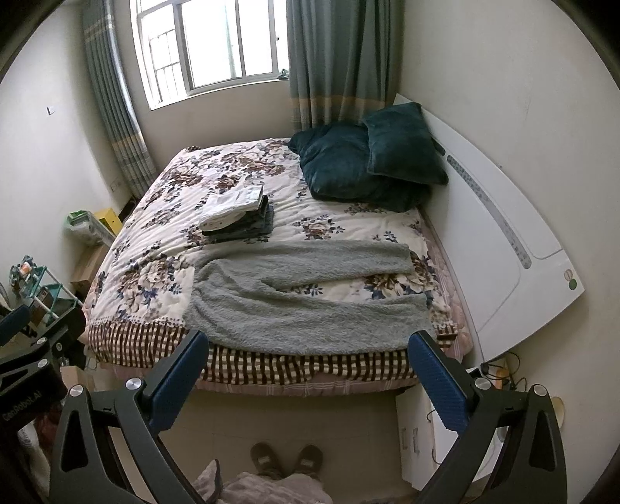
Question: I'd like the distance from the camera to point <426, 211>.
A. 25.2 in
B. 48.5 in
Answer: B. 48.5 in

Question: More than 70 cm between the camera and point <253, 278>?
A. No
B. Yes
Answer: B. Yes

